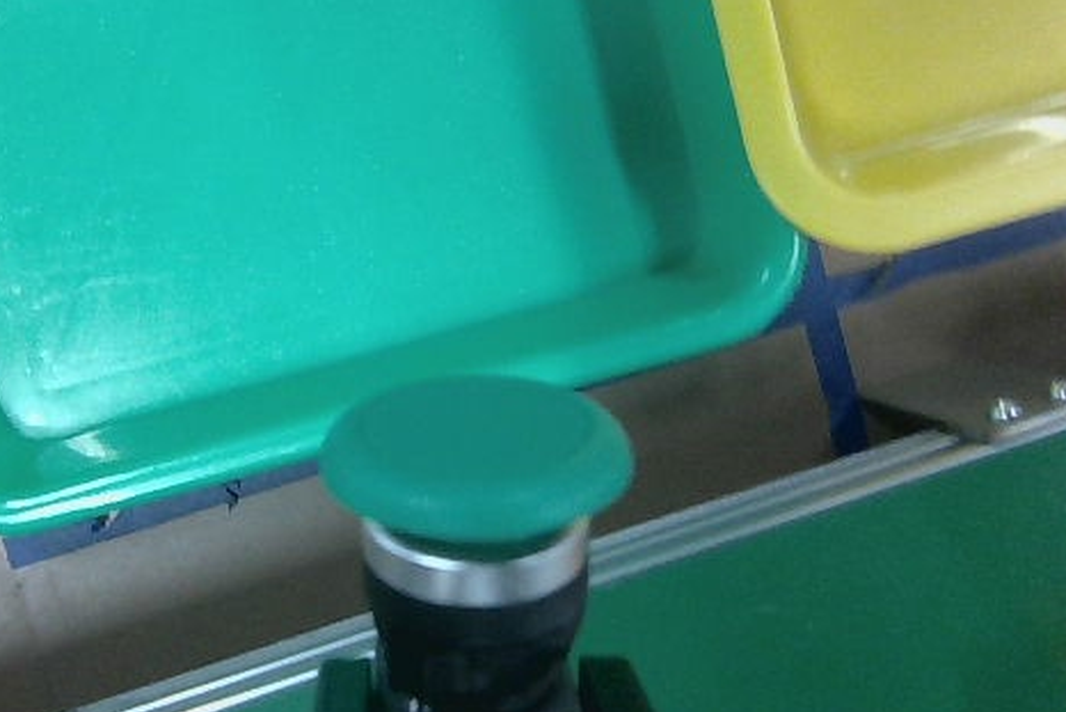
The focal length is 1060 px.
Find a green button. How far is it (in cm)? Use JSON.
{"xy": [470, 461], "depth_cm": 13.6}
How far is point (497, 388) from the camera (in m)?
0.154
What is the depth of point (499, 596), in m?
0.127
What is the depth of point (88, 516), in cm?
28.8
